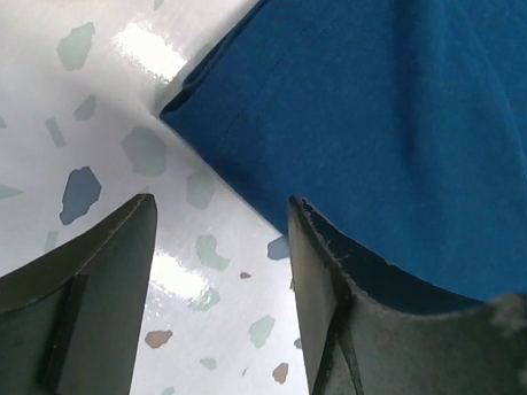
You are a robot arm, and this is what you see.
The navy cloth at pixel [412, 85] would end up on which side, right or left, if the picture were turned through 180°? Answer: left
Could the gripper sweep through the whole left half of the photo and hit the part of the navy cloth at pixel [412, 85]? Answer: no
